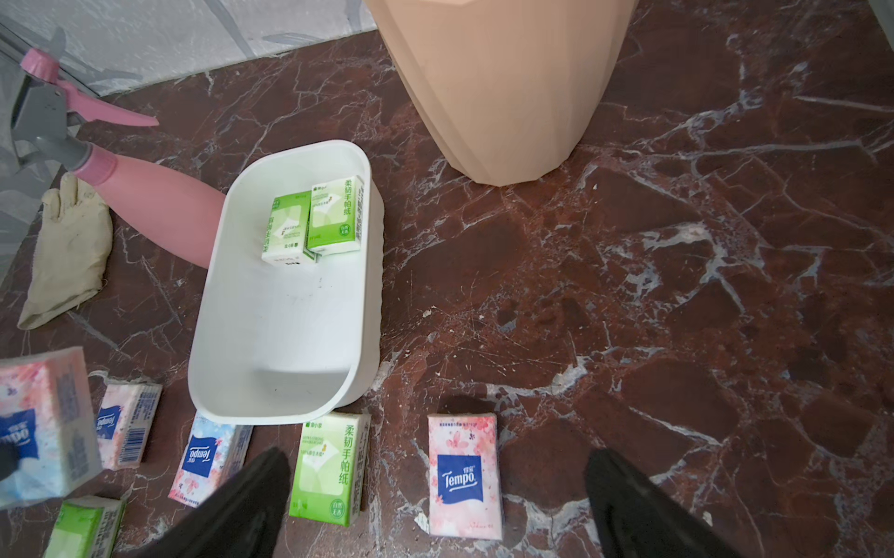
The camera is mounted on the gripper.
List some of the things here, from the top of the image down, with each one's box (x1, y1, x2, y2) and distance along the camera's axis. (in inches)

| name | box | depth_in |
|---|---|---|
| beige trash can | [366, 0, 637, 186] | 7.9 |
| white plastic bin | [188, 140, 384, 425] | 13.1 |
| green tissue pack | [307, 176, 364, 255] | 12.7 |
| green tissue pack | [261, 191, 318, 266] | 13.0 |
| green tissue pack | [289, 413, 370, 527] | 9.8 |
| green tissue pack | [44, 496, 124, 558] | 11.5 |

